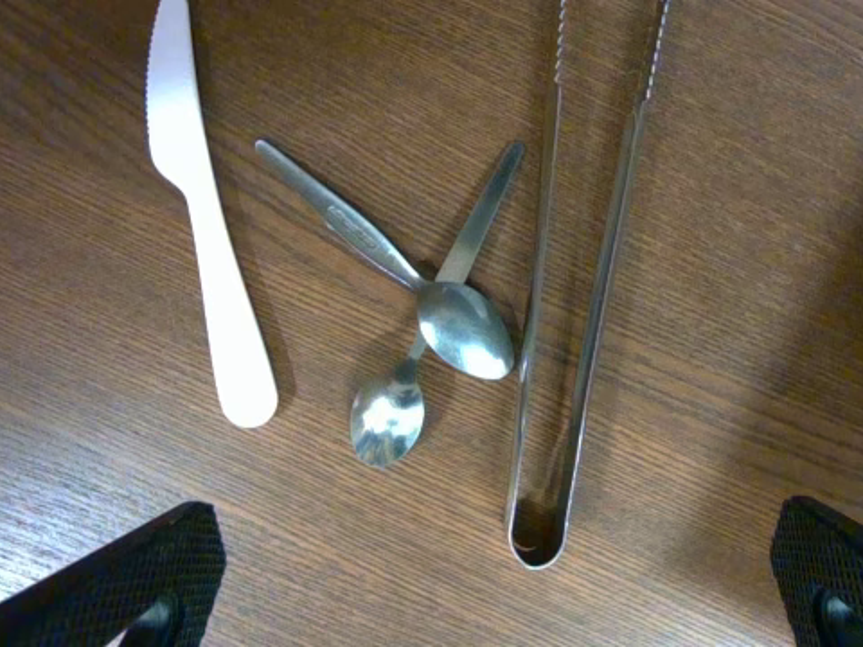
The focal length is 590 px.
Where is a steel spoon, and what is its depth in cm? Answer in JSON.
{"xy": [461, 322], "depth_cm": 22.0}
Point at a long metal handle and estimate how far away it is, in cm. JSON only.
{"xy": [346, 221], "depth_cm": 22.9}
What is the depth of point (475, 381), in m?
0.23
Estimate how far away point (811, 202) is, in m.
0.24
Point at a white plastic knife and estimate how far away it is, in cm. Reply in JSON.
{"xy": [178, 144], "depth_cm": 22.6}
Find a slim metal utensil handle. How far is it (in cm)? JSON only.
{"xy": [538, 556], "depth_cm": 22.9}
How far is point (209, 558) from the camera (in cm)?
9.2
